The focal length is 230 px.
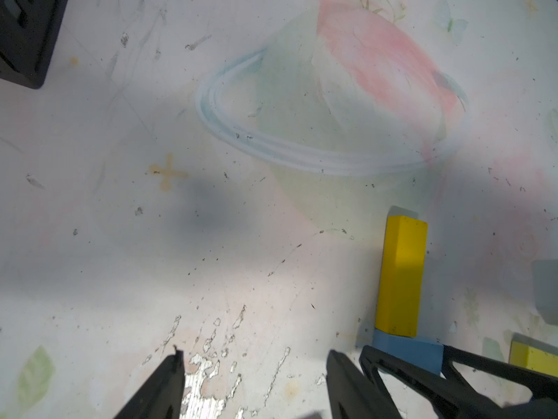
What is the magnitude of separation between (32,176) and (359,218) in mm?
227

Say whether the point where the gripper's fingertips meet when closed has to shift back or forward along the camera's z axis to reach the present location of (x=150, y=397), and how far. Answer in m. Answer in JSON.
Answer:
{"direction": "back", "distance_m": 0.030}

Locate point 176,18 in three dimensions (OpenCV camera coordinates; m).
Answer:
(-0.072, -0.124, 0.164)

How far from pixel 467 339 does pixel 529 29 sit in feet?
1.127

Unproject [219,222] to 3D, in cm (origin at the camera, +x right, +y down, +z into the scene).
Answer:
(-4.3, 0.9, 16.2)

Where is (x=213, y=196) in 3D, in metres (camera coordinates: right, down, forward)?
(-0.047, -0.008, 0.162)

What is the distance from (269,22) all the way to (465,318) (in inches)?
12.06

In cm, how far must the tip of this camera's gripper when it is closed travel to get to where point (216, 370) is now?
8.3

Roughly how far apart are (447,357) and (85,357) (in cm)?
26.9

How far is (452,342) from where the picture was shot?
0.769ft

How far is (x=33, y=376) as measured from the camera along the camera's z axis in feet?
0.375

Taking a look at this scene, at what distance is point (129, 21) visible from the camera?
152mm

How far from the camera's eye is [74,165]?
0.433 feet

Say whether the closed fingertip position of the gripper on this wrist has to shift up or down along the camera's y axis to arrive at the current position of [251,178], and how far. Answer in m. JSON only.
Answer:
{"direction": "up", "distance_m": 0.076}

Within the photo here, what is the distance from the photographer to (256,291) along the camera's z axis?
0.167m

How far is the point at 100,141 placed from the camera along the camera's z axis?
13.8 centimetres

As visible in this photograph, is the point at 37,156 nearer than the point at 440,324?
Yes

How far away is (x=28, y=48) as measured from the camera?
0.381ft

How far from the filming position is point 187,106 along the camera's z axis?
0.161m

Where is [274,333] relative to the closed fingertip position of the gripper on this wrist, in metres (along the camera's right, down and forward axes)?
(0.005, 0.030, 0.077)

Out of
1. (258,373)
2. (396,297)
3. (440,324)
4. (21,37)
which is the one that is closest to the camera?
(21,37)

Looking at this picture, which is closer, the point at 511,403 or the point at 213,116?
the point at 213,116

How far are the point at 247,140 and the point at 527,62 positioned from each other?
1.176ft

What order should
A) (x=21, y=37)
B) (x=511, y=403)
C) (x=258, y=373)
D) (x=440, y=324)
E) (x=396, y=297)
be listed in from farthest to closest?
(x=511, y=403), (x=440, y=324), (x=396, y=297), (x=258, y=373), (x=21, y=37)

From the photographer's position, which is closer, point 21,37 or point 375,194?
point 21,37

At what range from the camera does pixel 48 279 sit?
0.399 feet

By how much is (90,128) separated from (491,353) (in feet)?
1.302
